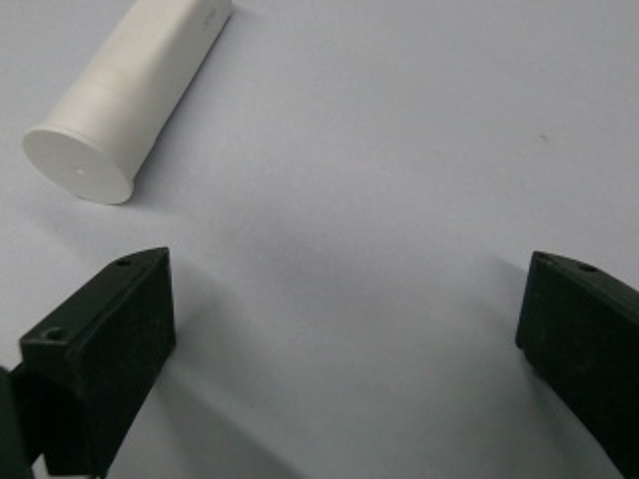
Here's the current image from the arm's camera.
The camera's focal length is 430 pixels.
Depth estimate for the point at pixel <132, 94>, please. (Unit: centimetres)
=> 10.9
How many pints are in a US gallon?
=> 8 pints
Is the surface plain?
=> Yes, the surface is plain and pale.
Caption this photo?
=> A white object with a rounded, flared end lies on a pale surface beyond two black gripper fingers.
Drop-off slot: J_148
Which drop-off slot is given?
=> Slot J_148
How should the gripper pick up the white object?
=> Close the fingers gently across its long sides so that it doesn't roll or slip.
